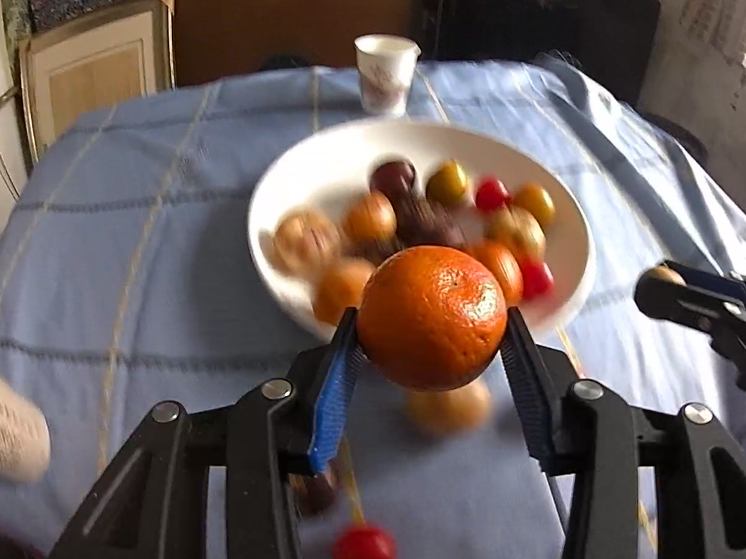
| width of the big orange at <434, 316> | 3.9 centimeters |
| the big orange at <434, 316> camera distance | 9.3 centimeters |
